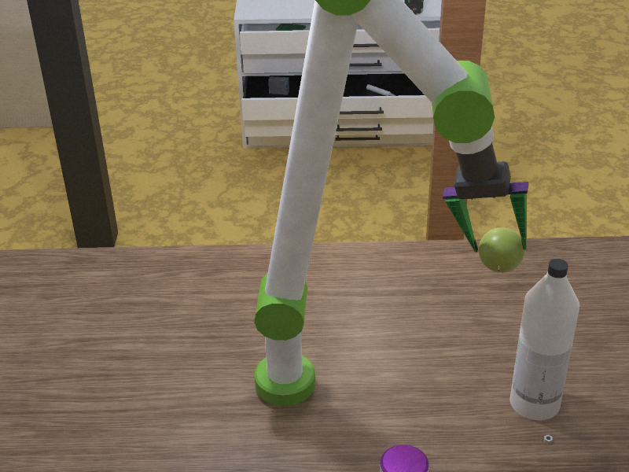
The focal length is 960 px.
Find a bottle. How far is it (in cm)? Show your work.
Pixel: (545, 344)
Opposite edges: (519, 335), (572, 343)
Apparent span = √((572 − 519)² + (343 − 335)²) = 54 px
True span ≈ 8.6 cm
Distance from the camera = focal length × true span / apparent span = 960 × 8.6 / 54 = 152.9 cm
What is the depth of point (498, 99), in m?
3.907
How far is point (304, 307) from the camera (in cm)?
162.1
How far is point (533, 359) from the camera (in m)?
1.597
